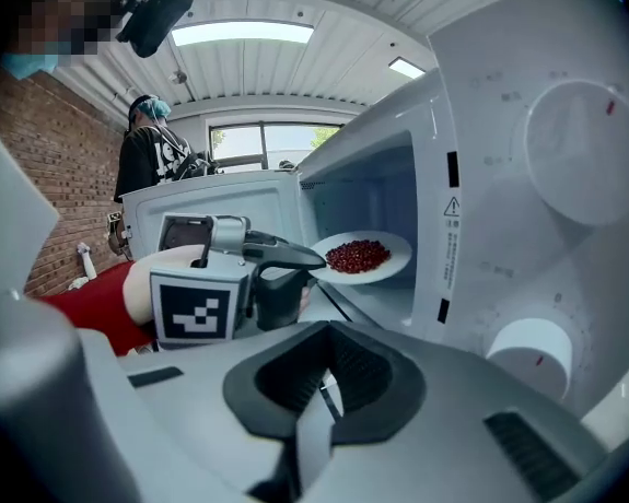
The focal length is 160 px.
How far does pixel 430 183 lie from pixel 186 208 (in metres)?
0.321

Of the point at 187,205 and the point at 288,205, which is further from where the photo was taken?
the point at 288,205

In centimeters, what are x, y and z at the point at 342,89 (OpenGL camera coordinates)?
(36.9, 235.4, -171.3)

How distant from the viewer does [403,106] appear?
7.6 cm

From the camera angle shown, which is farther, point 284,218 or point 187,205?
point 284,218

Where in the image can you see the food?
[358,255]

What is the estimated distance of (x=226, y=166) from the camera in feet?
7.027

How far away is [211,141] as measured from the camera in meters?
1.954

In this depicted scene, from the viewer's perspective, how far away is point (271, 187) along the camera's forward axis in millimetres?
286

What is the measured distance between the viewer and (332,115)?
213.8 cm

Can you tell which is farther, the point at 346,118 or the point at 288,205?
the point at 346,118

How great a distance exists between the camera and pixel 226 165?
2137 mm

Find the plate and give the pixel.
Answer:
[399, 253]

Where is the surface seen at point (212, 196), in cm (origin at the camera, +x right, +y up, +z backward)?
(-17.3, 9.0, -24.7)

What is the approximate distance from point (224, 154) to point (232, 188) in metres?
2.569

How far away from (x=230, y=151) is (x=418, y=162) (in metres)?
2.819

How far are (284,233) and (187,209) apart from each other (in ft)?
0.584

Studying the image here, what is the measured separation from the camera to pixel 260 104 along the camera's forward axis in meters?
1.744

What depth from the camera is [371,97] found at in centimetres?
190.6
